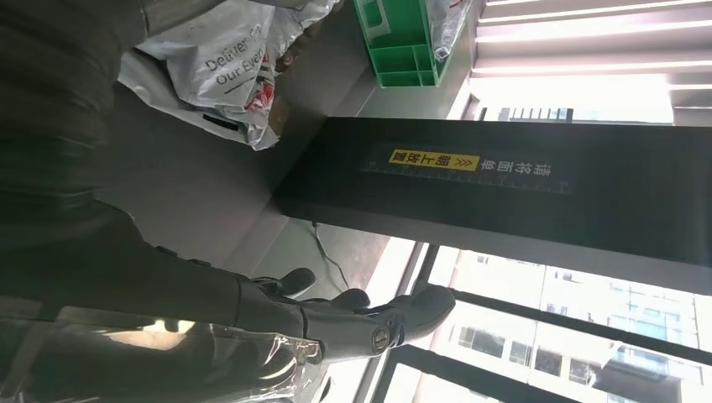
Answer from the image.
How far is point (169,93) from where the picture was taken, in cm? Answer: About 27.0 centimeters from the camera.
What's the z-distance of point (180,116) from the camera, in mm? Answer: Depth: 282 millimeters.
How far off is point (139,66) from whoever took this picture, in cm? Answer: Around 24.9 centimeters.
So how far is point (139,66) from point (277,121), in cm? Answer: Around 15.9 centimeters, point to point.
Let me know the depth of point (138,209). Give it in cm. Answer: Around 26.7 centimeters.
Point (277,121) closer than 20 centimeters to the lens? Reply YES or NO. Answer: NO
